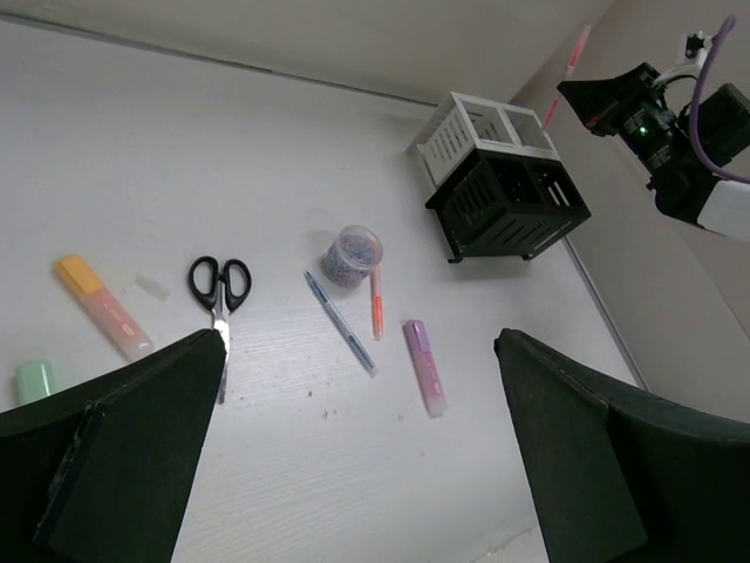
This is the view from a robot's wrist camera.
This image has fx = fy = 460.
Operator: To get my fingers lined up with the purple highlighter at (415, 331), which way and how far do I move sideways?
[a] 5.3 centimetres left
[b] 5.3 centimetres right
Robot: [b] 5.3 centimetres right
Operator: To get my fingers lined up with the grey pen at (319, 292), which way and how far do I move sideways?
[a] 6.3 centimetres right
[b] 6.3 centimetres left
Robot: [b] 6.3 centimetres left
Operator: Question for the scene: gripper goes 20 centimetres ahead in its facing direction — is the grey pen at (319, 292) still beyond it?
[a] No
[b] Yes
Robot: [b] Yes
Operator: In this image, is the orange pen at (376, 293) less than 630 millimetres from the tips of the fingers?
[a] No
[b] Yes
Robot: [b] Yes
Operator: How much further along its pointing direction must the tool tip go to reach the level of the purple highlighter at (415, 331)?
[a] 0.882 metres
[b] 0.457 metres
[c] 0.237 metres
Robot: [c] 0.237 metres
